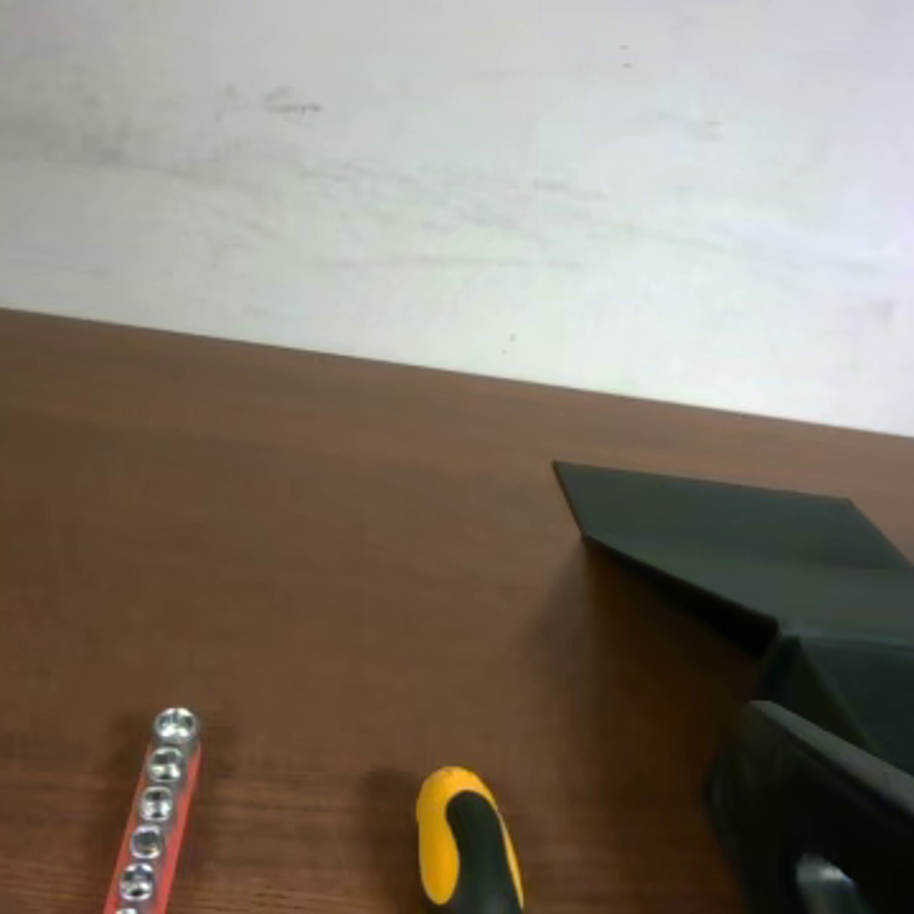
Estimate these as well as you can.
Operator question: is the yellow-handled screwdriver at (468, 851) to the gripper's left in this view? No
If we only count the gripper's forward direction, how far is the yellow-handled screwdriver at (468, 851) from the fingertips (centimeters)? 9.6
